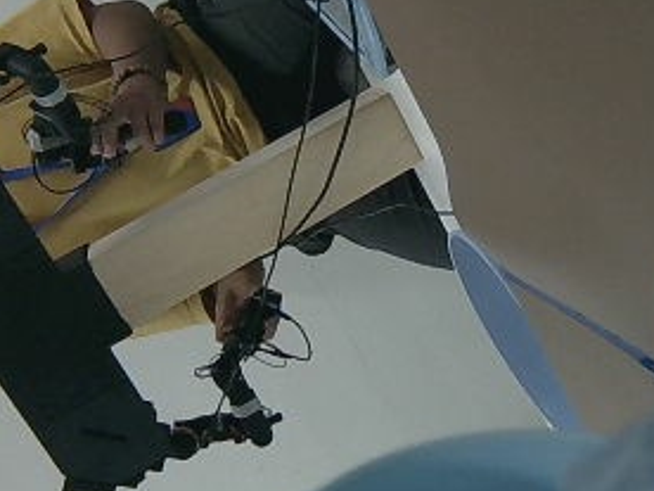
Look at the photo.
farther of the point at (x=100, y=314) and the point at (x=612, y=193):
the point at (x=100, y=314)
deeper of the point at (x=119, y=468) and the point at (x=562, y=340):
the point at (x=119, y=468)
camera depth of the point at (x=84, y=276):
1.28 meters
spatial distance the point at (x=84, y=276) to the point at (x=562, y=340):
0.73 meters
direct distance the point at (x=100, y=314)–the point at (x=55, y=81):
0.28 meters
straight-line distance the point at (x=43, y=394) to the point at (x=612, y=193):
0.97 meters
